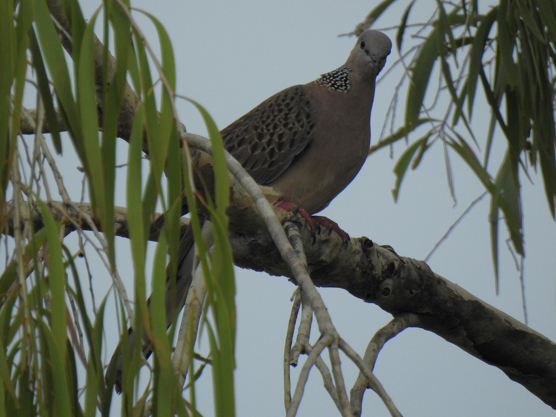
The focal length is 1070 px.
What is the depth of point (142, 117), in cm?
39.1
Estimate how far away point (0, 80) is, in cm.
38.9
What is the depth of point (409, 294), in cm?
60.6
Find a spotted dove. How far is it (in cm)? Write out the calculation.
Pixel: (301, 144)
Edge pixels: (106, 375), (387, 38)
Size in the image = sqrt((387 - 106)**2 + (375 - 38)**2) = 439 px
Real size ~ 29.0 cm
Distance = focal length * real size / size in the image = 1070 * 29.0 / 439 = 70.7 cm
